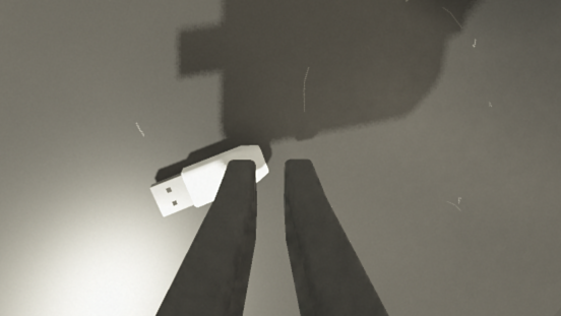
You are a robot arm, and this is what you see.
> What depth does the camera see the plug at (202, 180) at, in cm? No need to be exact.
around 12 centimetres
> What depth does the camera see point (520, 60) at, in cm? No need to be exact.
around 15 centimetres
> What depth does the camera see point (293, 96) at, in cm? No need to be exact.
around 13 centimetres
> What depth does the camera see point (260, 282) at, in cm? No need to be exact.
around 14 centimetres
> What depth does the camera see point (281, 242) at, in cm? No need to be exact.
around 14 centimetres
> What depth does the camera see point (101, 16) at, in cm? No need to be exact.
around 11 centimetres
